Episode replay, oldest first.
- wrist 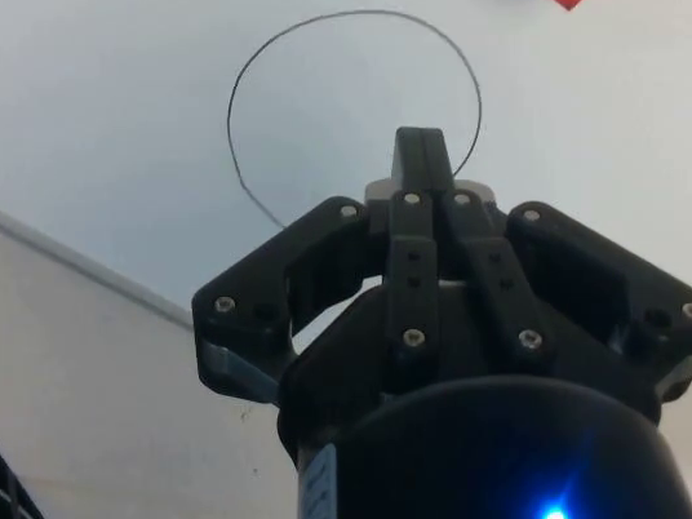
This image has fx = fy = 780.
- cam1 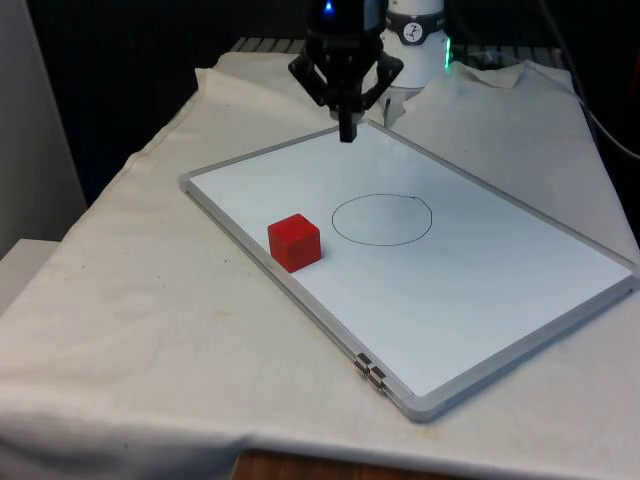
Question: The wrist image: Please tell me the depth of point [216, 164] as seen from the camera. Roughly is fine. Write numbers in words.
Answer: forty-seven centimetres

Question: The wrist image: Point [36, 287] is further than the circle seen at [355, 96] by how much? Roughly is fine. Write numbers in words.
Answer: eleven centimetres

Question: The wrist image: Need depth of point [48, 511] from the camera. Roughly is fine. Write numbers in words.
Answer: seventy-three centimetres

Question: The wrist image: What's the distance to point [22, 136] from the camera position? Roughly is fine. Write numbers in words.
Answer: forty-six centimetres

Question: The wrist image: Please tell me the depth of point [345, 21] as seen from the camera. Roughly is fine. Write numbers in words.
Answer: forty-one centimetres

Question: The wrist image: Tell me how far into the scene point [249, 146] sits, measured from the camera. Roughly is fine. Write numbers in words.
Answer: forty-six centimetres

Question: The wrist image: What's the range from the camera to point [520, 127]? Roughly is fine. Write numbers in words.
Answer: forty-four centimetres

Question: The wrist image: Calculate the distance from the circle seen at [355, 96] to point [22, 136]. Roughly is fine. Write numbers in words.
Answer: twenty centimetres

